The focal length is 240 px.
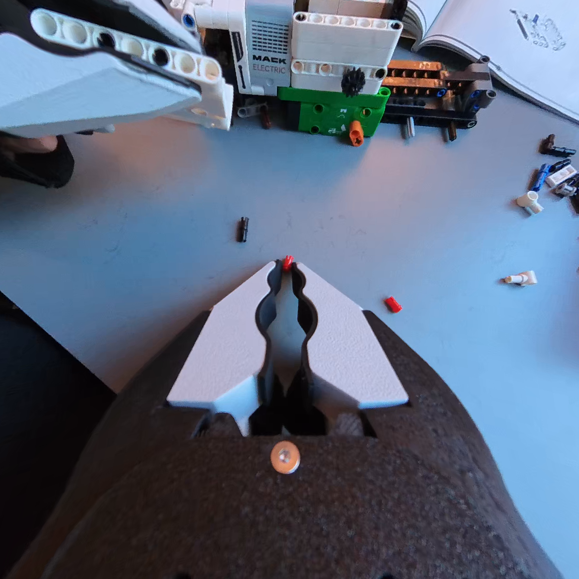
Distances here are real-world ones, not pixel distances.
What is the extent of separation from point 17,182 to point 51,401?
5.63 inches

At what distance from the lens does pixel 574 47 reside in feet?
0.714

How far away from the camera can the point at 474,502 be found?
47mm

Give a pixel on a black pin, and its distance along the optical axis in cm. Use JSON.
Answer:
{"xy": [242, 229], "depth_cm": 15.4}

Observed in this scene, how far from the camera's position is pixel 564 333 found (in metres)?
0.152

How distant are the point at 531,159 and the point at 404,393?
235mm

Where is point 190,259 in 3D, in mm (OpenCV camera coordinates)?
(-62, -19, 153)

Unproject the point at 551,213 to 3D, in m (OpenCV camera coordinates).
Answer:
(0.189, -0.054, 0.175)

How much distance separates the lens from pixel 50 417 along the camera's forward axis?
125 mm

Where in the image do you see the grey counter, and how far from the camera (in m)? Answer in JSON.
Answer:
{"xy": [344, 200], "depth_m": 0.169}

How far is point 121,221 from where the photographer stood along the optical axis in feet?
0.512

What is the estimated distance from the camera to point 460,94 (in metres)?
0.185

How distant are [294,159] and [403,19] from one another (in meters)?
0.156

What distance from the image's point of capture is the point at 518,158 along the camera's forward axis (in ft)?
0.612

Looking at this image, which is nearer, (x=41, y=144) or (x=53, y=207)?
(x=41, y=144)

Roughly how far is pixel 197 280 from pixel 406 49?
26.4cm

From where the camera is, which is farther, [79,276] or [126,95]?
[79,276]

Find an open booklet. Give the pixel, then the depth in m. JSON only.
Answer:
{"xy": [501, 40], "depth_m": 0.206}

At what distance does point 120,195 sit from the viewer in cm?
16.1

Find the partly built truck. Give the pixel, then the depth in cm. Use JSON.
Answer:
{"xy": [313, 62], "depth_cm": 13.7}
